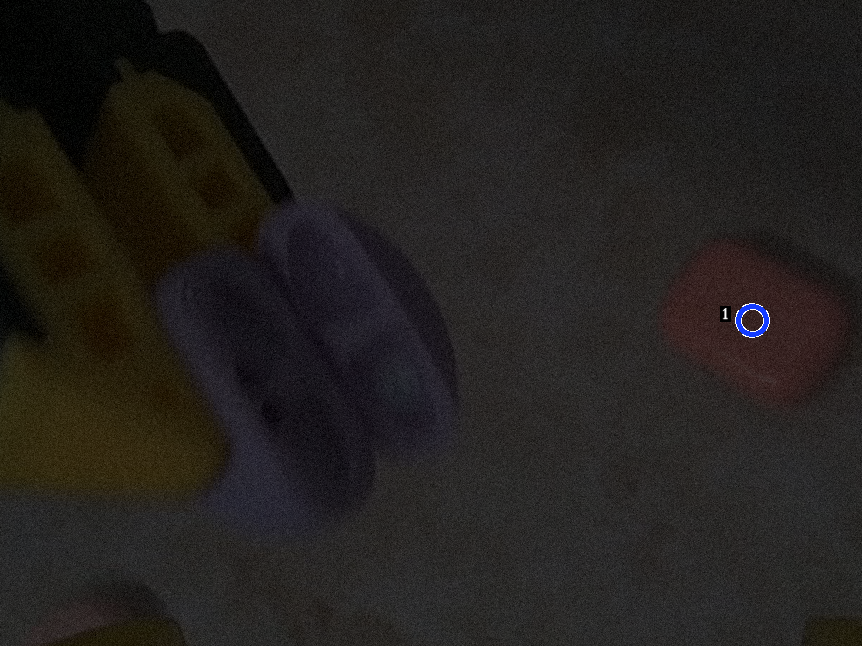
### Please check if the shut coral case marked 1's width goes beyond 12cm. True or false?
False

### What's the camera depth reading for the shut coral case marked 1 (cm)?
36.6cm

